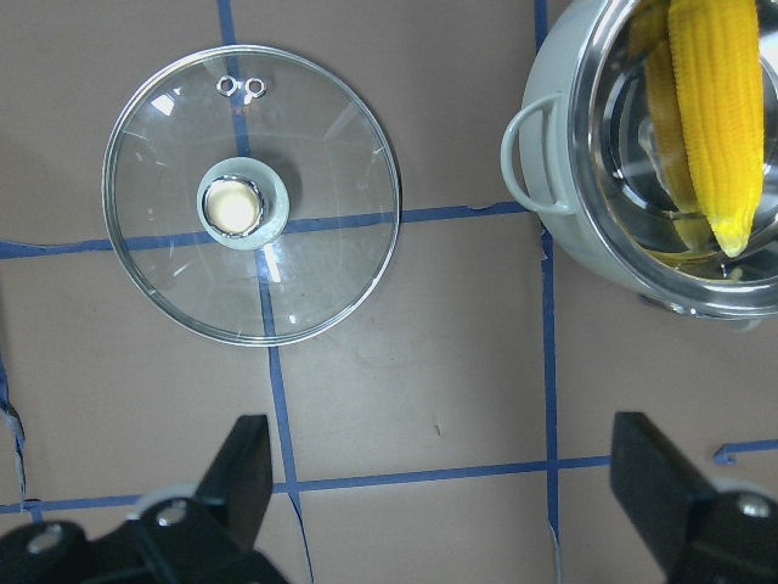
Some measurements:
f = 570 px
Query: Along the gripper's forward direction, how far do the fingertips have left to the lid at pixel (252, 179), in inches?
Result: 10.5 inches
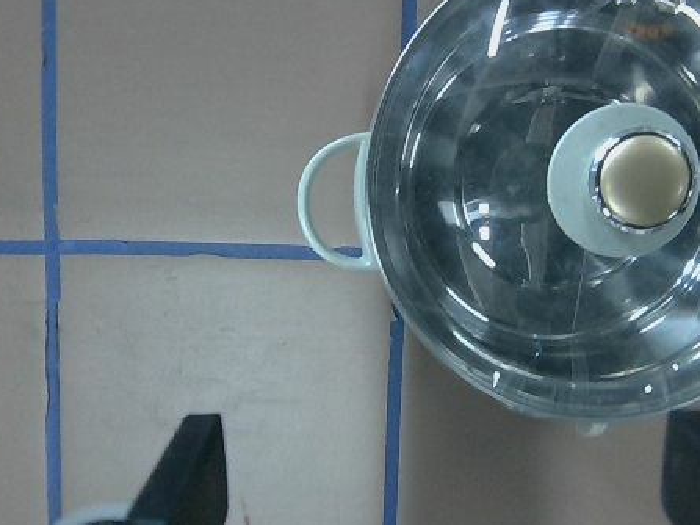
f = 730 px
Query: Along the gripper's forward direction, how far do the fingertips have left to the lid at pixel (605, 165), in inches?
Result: 6.3 inches
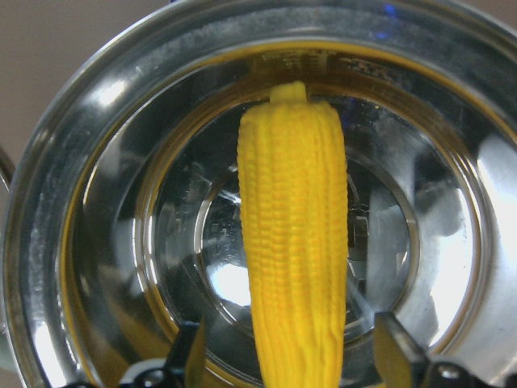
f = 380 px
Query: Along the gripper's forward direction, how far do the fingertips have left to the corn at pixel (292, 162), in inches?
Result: 0.5 inches
